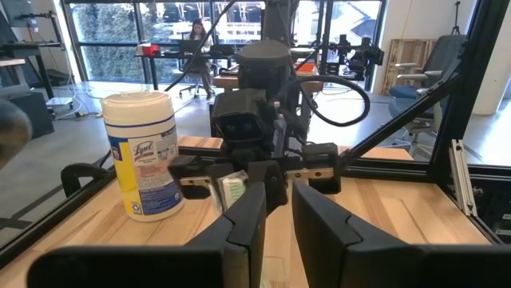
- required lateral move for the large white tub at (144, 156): left
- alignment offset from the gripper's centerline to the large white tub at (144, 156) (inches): 7 to the left and 4 down
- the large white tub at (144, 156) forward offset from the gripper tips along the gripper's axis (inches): 11
